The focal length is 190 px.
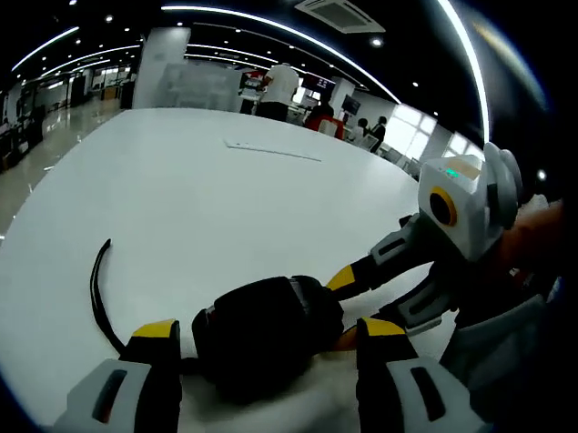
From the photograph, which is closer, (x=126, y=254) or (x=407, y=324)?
(x=407, y=324)

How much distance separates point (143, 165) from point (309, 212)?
1.006 feet

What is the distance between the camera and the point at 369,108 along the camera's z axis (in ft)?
19.224

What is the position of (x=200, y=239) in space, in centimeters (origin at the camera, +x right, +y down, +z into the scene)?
(-9.6, 2.5, 19.3)

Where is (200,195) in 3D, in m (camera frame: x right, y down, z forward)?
(-0.124, -0.032, 0.252)

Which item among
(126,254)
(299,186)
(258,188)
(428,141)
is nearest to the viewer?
(126,254)

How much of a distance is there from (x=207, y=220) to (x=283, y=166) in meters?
0.255

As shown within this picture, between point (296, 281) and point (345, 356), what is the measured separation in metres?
0.124

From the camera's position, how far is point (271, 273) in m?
0.193

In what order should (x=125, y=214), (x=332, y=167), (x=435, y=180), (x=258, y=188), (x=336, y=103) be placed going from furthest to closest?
(x=336, y=103) > (x=332, y=167) > (x=258, y=188) > (x=125, y=214) > (x=435, y=180)

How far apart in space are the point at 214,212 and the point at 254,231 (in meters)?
0.058

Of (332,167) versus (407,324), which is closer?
(407,324)

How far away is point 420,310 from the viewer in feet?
0.352

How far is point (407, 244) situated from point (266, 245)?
152 mm

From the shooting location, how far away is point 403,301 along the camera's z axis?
12.1 cm

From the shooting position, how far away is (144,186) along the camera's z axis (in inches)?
8.78

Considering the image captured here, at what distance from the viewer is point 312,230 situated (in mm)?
275

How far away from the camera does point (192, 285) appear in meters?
0.150

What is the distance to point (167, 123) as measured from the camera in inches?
18.91

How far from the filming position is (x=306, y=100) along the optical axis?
4.077 m

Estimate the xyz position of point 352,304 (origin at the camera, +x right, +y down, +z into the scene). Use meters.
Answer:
(0.073, 0.097, 0.192)

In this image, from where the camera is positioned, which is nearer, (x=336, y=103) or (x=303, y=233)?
(x=303, y=233)

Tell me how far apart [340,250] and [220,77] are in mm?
1112
